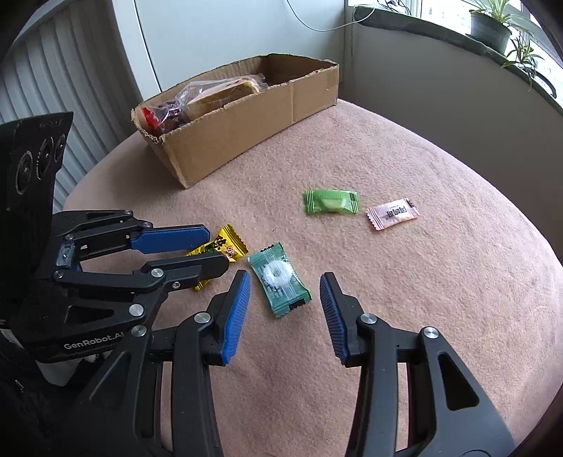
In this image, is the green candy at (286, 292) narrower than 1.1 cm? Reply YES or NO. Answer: NO.
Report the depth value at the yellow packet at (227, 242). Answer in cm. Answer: 15.4
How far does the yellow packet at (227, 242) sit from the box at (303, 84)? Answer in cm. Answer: 19.2
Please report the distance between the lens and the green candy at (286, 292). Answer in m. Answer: 0.132
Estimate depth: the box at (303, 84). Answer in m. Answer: 0.212
